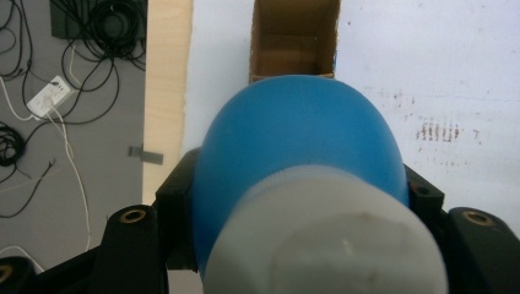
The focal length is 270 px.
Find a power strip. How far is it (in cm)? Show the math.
Location: (54, 93)
Endpoints: (41, 91), (56, 107)
Size in the image = √((56 - 41)² + (107 - 91)²) = 22 px
True size ≈ 10.4 cm
Depth = focal length × true size / size in the image = 270 × 10.4 / 22 = 127.6 cm
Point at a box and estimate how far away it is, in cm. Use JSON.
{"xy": [294, 23], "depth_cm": 40.4}
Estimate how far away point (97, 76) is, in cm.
124.7
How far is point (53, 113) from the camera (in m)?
1.279
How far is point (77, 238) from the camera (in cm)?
134.9
